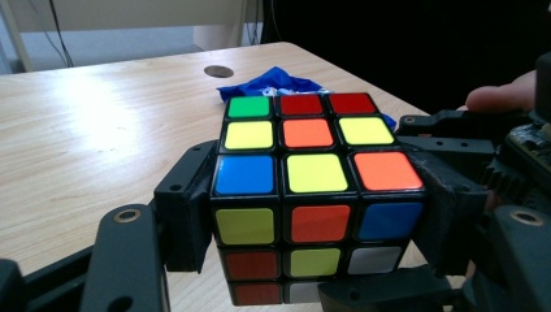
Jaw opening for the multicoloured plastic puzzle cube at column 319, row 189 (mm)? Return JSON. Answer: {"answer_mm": 50}
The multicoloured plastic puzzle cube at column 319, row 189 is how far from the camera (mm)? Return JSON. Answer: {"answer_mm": 66}
